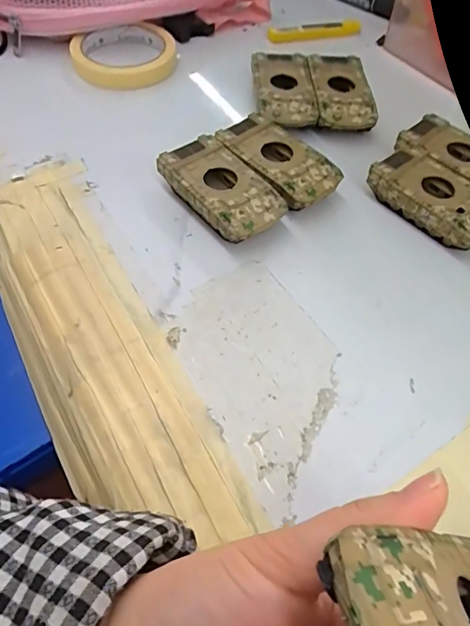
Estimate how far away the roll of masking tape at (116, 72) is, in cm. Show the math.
Edge pixels: (73, 66), (176, 47)
Actual size across the line of sight ~ 10.2 cm
Size in pixels = sqrt((176 - 73)**2 + (66 - 47)**2) = 105 px
Focal length ~ 470 px
Depth = focal length * actual size / size in pixels = 470 * 10.2 / 105 = 45.7 cm
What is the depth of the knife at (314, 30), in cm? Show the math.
Edge pixels: (267, 37), (360, 26)
Actual size across the line of sight ~ 10.1 cm
Size in pixels = sqrt((360 - 267)**2 + (37 - 26)**2) = 94 px
Depth = focal length * actual size / size in pixels = 470 * 10.1 / 94 = 50.5 cm
